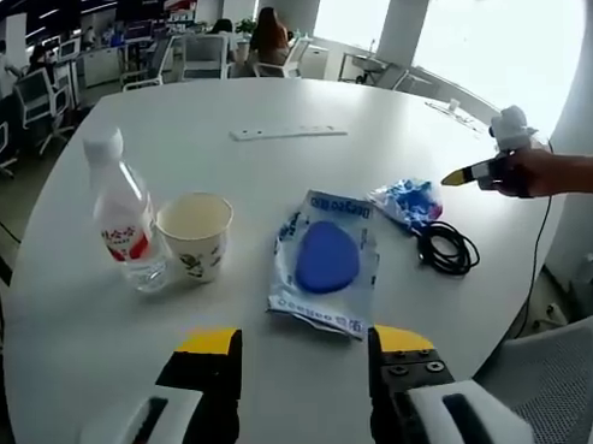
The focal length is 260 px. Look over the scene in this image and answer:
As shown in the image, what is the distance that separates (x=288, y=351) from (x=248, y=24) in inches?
153.18

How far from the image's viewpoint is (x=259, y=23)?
196.8 centimetres

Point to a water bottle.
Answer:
(120, 219)

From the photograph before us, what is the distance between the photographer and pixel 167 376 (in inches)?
2.71

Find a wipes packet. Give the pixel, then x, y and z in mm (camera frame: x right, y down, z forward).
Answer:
(326, 260), at (35, 46, 297)

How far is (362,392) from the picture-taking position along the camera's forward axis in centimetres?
19.6

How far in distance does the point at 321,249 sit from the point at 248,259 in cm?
8.9

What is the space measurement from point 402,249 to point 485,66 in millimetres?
2677

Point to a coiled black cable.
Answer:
(448, 250)

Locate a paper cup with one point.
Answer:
[194,234]

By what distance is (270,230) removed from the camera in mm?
334

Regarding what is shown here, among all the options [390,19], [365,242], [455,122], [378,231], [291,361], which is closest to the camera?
[291,361]

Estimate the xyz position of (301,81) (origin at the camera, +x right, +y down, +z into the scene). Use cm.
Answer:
(1.7, -62.5, 100.7)

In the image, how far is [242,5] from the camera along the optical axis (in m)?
3.960

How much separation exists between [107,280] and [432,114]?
4.487 ft

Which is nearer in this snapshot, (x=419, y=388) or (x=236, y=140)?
(x=419, y=388)

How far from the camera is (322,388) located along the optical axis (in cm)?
19.8

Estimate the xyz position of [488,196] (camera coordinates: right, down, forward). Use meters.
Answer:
(0.509, -0.066, 0.530)

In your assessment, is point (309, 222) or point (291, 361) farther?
point (309, 222)

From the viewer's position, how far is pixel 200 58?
6.487 ft

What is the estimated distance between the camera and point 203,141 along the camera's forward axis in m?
0.484
